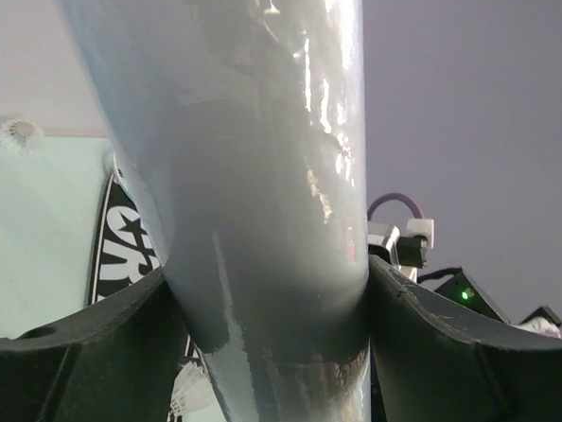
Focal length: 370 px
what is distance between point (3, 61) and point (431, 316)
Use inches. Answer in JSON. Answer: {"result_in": 27.3}
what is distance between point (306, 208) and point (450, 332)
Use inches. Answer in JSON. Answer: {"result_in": 1.6}
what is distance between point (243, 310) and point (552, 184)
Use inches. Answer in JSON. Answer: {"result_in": 24.6}
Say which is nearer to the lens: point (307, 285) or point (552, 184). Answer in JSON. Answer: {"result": "point (307, 285)"}
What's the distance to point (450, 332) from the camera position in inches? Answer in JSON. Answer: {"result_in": 3.0}
